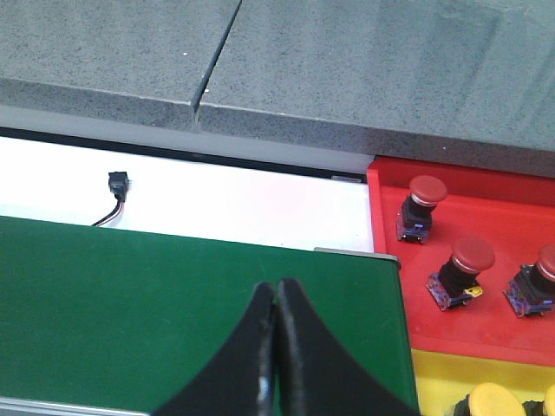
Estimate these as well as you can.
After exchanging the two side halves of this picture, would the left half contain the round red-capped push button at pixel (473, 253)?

yes

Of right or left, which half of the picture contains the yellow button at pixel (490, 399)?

right

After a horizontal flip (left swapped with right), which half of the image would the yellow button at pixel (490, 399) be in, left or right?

left

